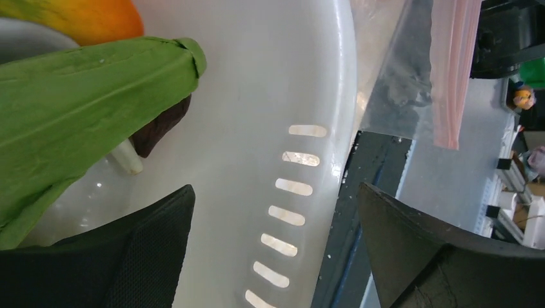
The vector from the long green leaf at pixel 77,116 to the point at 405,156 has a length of 16.5 inches.
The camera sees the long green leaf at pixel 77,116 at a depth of 4.5 inches.
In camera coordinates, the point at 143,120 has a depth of 5.3 inches.
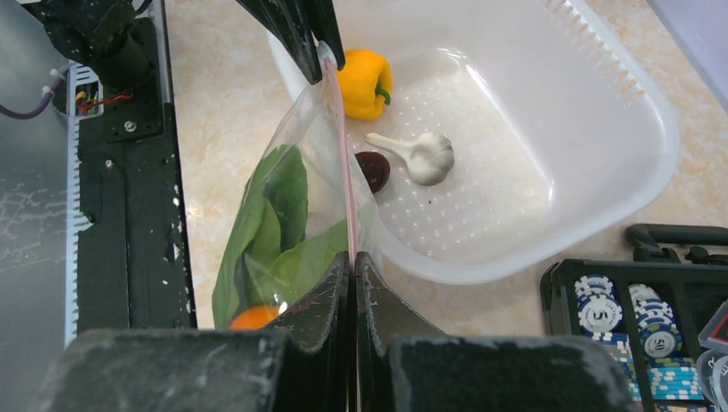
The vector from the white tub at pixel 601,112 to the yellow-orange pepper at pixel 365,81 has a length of 9.5 inches.
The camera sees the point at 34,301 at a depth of 15.5 inches.
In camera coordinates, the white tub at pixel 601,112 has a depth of 14.0 inches.
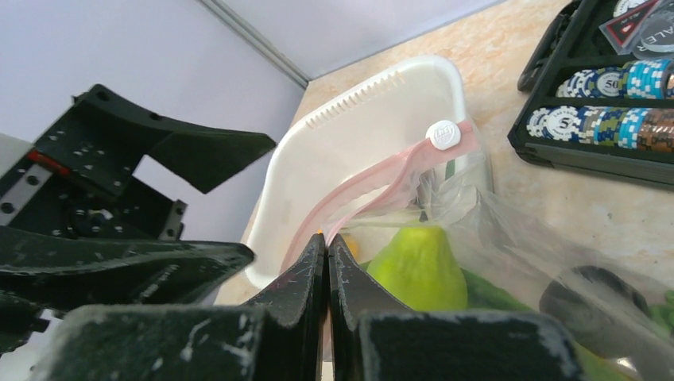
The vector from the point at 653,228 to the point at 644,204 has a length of 1.0 inches.
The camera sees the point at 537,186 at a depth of 16.0 inches.
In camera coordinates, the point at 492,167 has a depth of 18.0 inches.
